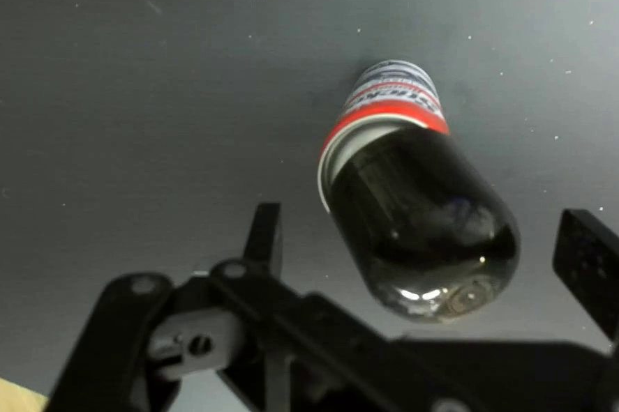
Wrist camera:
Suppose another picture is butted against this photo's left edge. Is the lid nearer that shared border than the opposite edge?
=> no
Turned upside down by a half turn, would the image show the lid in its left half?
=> yes
